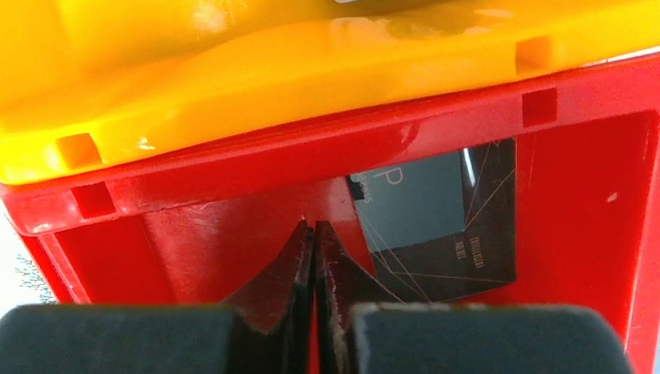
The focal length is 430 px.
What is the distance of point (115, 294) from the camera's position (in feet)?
0.480

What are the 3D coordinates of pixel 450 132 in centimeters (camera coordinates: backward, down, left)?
(-8.6, -1.1, -2.4)

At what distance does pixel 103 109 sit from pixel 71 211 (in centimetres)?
2.1

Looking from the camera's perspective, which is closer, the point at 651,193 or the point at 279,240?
the point at 651,193

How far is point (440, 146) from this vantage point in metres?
0.087

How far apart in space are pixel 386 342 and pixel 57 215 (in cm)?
7.8

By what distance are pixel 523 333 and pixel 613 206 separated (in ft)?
0.309

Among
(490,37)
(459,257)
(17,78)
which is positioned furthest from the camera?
(459,257)

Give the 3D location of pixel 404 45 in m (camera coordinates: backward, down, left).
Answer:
(-0.085, -0.028, -0.014)

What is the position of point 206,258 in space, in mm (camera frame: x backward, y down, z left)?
(-180, 30, 51)

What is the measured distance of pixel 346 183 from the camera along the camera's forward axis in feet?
0.547

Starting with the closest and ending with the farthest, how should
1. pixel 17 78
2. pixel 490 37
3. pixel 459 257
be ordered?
pixel 490 37, pixel 17 78, pixel 459 257

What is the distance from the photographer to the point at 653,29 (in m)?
0.084

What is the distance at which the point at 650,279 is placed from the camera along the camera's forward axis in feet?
0.356

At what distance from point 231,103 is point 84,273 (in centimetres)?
8.8

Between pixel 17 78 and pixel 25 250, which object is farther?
pixel 25 250

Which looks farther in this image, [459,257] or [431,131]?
[459,257]

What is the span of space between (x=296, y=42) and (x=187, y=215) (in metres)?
0.091

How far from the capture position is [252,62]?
9.5 centimetres

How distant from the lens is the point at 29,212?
83mm

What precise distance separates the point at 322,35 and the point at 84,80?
84 millimetres

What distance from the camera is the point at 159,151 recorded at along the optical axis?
83 mm

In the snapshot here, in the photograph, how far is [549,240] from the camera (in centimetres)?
14.5
